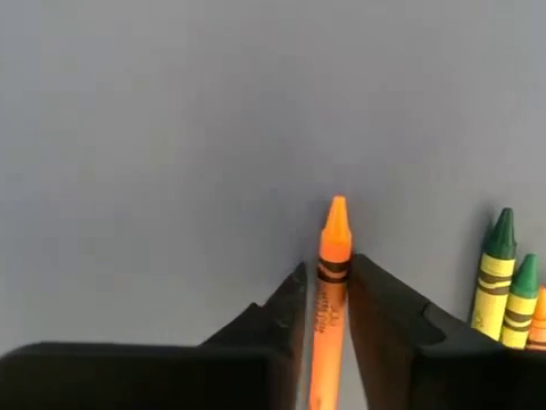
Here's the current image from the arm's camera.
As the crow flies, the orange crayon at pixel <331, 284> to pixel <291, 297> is 3.1 cm.
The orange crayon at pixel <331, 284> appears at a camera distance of 10.5 cm.
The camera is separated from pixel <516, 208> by 11.2 cm.
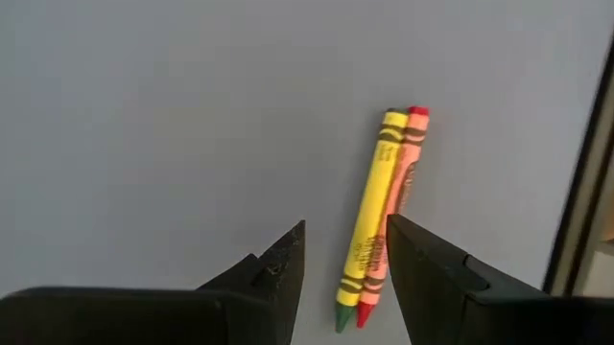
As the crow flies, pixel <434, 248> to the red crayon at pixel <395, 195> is 4.9 cm.
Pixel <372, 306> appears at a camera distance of 13.1 cm.
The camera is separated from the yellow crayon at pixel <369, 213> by 12.3 cm.
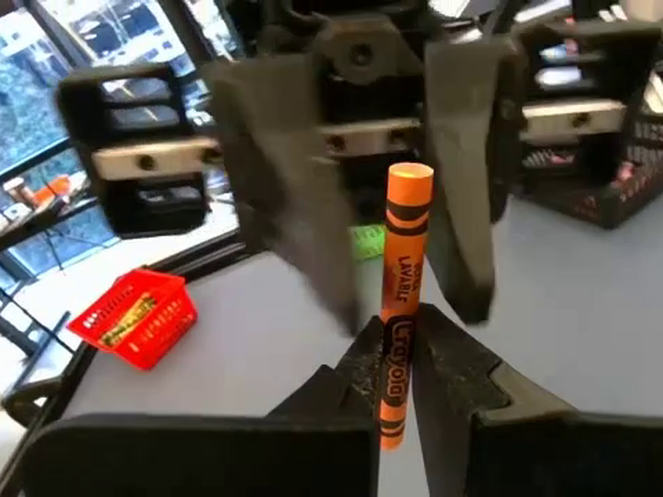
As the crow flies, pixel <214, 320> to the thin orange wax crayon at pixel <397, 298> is 47.5 cm.
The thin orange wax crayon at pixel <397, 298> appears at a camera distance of 9.5 cm.
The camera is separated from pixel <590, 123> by 14.8 cm.
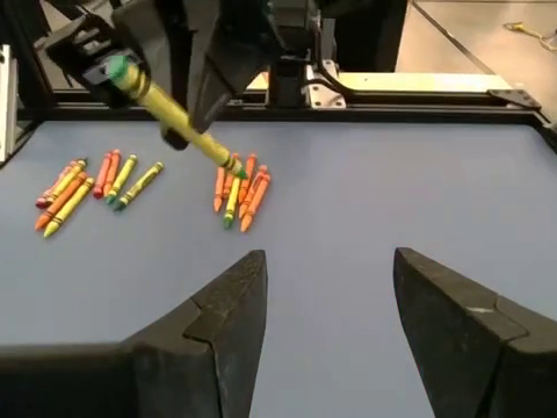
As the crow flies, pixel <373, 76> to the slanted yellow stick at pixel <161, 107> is 59.6 cm.
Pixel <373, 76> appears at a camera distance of 66.6 cm.
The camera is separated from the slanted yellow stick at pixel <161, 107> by 14.7 cm.
